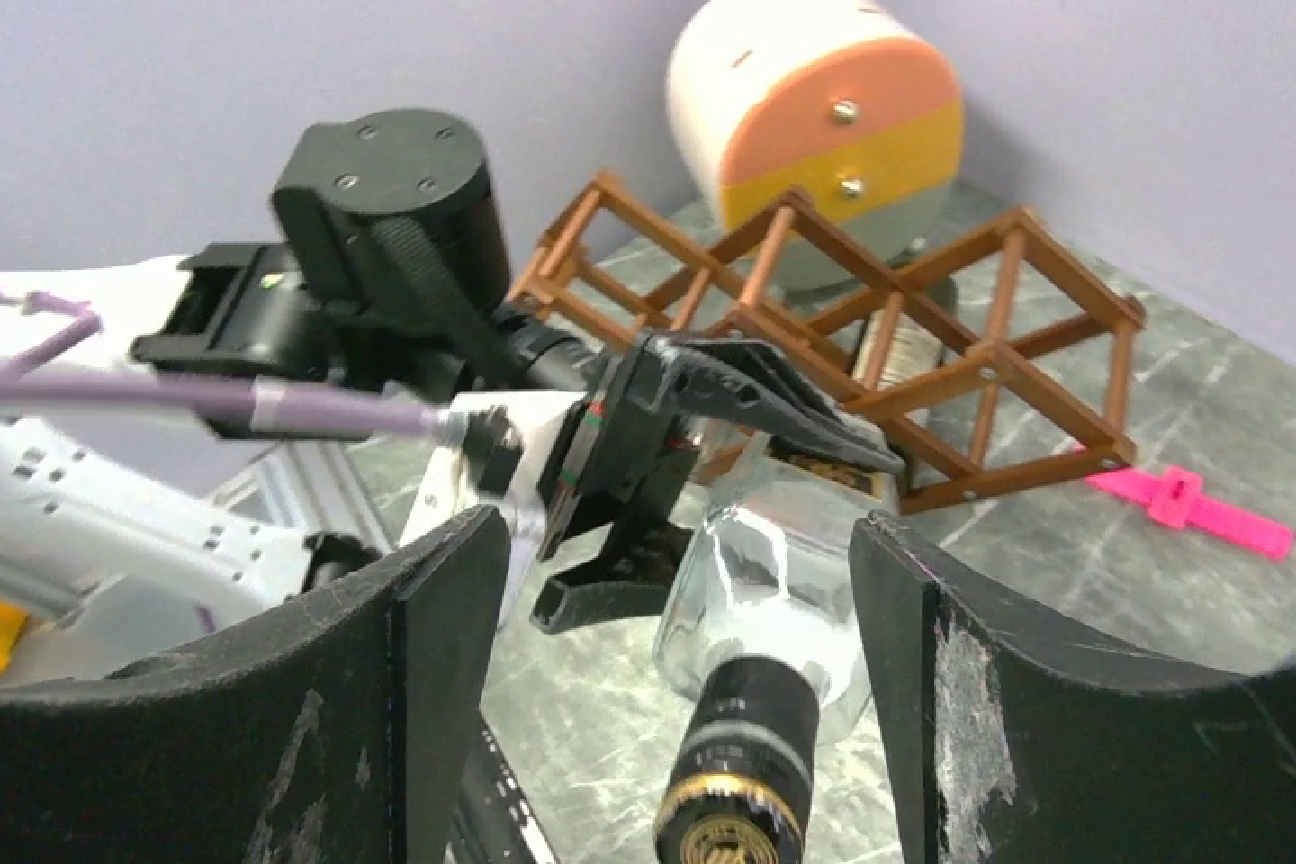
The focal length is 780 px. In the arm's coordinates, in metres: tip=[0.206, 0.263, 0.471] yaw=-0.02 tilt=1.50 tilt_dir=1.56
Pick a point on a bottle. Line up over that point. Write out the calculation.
Bottle: at (755, 647)
Spot straight below the gripper: (828, 860)
Offset right in the picture ≈ 0.006 m, ignoring height (the point only appears left of the landing spot because of the viewpoint)
Offset up in the picture ≈ -0.001 m
Picture right, in the arm's axes = (cos(yaw), sin(yaw)) = (cos(-0.02), sin(-0.02)) = (1.000, -0.020)
Picture up, in the arm's axes = (-sin(yaw), cos(yaw)) = (0.020, 1.000)
Move = offset right · picture right + offset up · picture up = 0.006 · (1.000, -0.020) + (-0.001) · (0.020, 1.000) = (0.006, -0.001) m
Target = tip + move = (0.206, 0.263) + (0.006, -0.001) = (0.212, 0.262) m
Length of the move = √(0.006² + (-0.001)²) = 0.006 m
Lined up before the move (within 0.02 m)? 0.006 < 0.02, so yes
